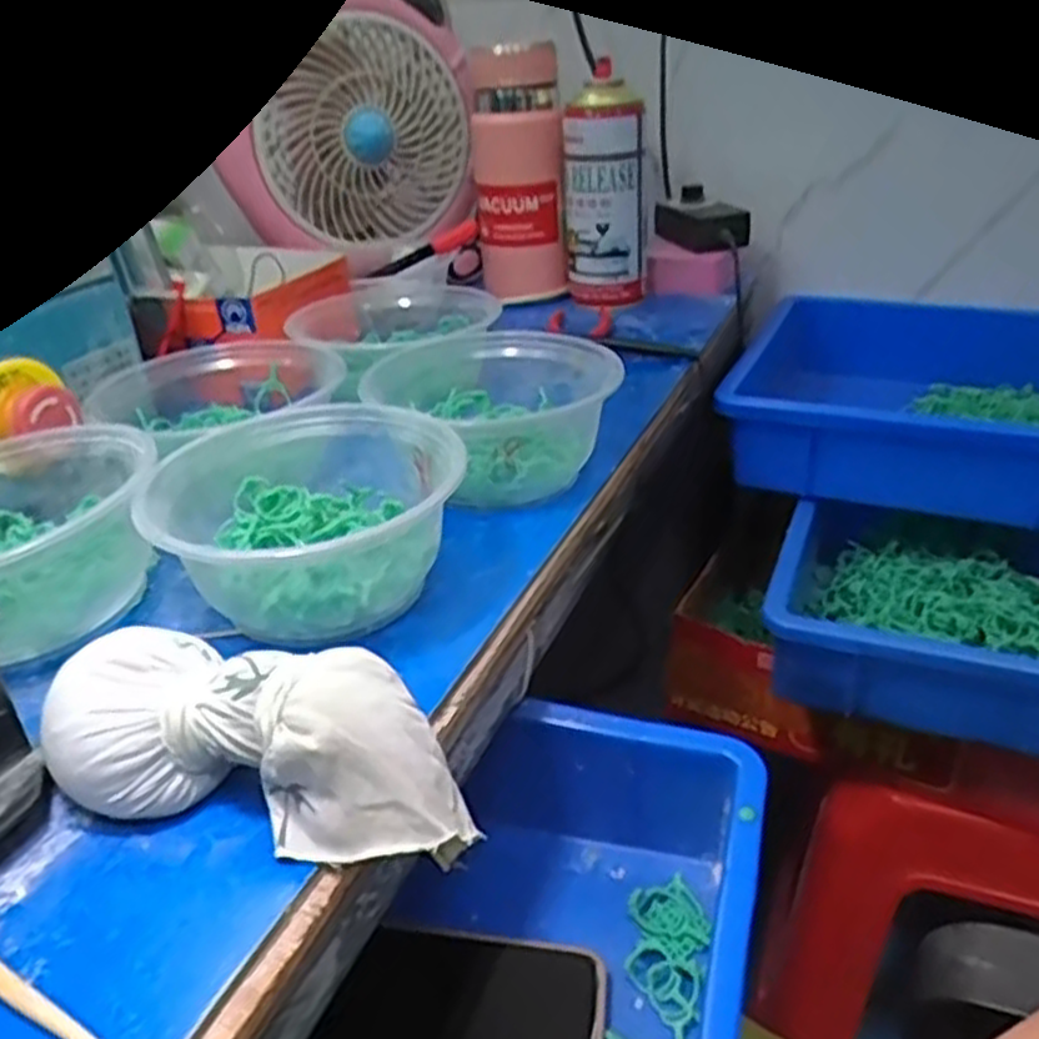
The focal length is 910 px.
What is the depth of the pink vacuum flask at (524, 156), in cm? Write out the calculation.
Edges: (514, 43), (522, 302)
Physical span ≈ 21.3 cm
Apparent span = √((522 − 514)² + (302 − 43)²) = 259 px
Distance from the camera = focal length × physical span / apparent span = 910 × 21.3 / 259 = 74.8 cm
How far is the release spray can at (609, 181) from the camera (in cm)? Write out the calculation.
Edges: (601, 56), (606, 306)
Physical span ≈ 20.1 cm
Apparent span = √((606 − 601)² + (306 − 56)²) = 250 px
Distance from the camera = focal length × physical span / apparent span = 910 × 20.1 / 250 = 73.2 cm
